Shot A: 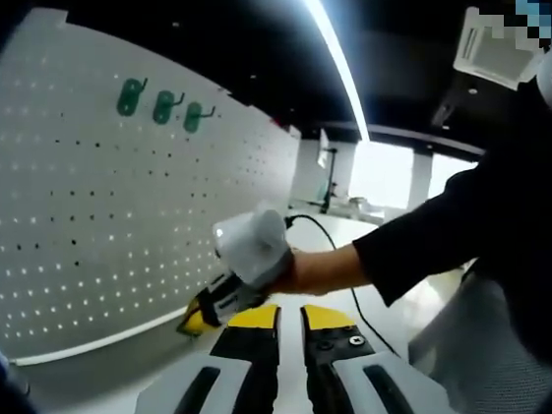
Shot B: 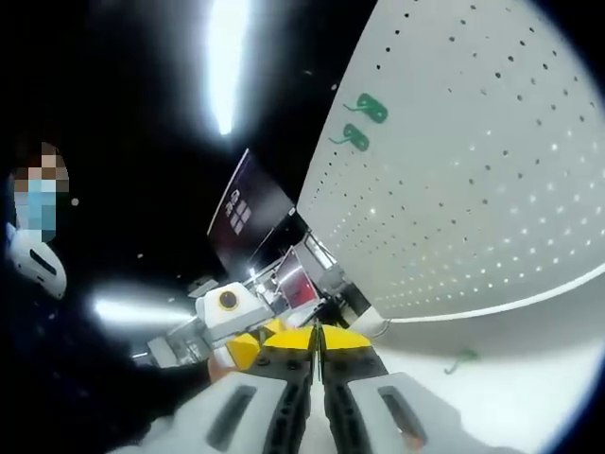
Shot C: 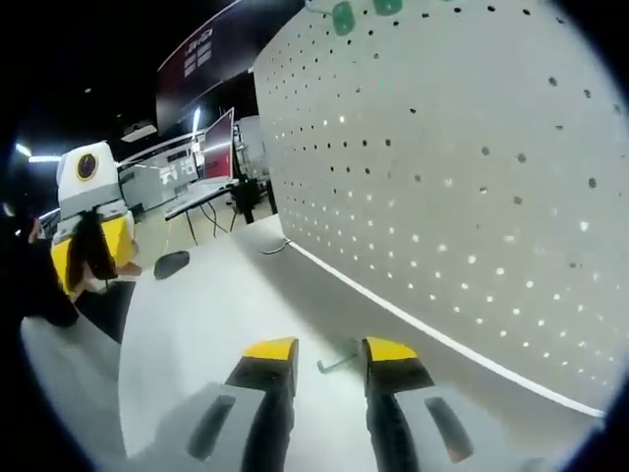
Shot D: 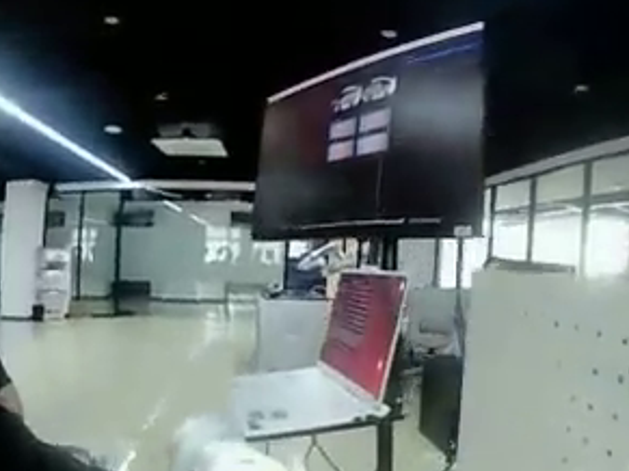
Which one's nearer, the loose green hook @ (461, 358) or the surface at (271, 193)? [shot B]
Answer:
loose green hook @ (461, 358)
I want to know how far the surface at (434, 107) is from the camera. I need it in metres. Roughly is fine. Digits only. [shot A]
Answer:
2.6
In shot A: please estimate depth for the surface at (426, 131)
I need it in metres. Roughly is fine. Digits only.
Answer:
3.6
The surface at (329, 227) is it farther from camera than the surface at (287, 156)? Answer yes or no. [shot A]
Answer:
Yes
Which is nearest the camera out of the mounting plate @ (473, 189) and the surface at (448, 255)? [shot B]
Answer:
mounting plate @ (473, 189)
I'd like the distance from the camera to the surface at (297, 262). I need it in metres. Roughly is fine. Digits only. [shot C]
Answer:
0.3
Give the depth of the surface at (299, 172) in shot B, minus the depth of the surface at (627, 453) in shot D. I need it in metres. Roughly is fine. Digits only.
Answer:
3.3
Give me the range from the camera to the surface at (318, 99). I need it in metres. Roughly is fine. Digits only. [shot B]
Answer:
2.4
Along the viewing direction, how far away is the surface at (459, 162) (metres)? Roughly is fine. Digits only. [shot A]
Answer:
3.6
